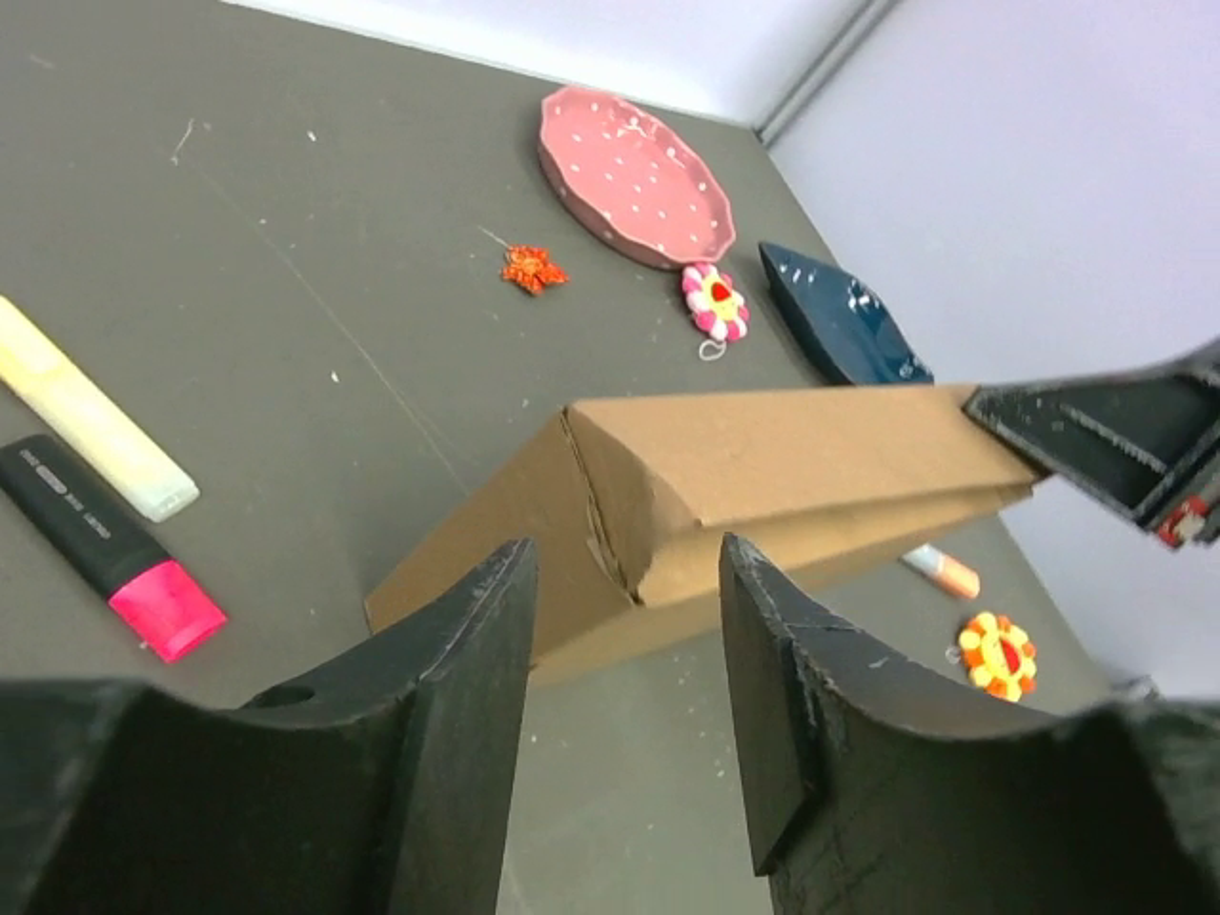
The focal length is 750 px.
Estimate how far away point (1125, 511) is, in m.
0.30
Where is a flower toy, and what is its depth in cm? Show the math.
Location: (997, 649)
Edges: (966, 625), (1032, 691)
Span in pixels = √((1032 - 966)² + (691 - 625)²) = 93 px
Physical span ≈ 6.9 cm
Distance from the camera = focal length × physical span / span in pixels = 750 × 6.9 / 93 = 55.6 cm
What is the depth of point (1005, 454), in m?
0.32
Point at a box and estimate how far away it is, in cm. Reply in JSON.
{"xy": [835, 477], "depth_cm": 24.3}
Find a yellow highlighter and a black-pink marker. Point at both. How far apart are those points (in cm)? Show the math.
Yellow highlighter: at (35, 370), depth ≈ 29.8 cm
Black-pink marker: at (145, 586), depth ≈ 28.0 cm
Gap across the image ≈ 10.2 cm
Depth gap = 29.8 - 28.0 = 1.8 cm
Total distance = √(gap across the image² + depth gap²) = √(10.2² + 1.8²) = 10.4 cm
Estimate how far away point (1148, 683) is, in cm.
70.5
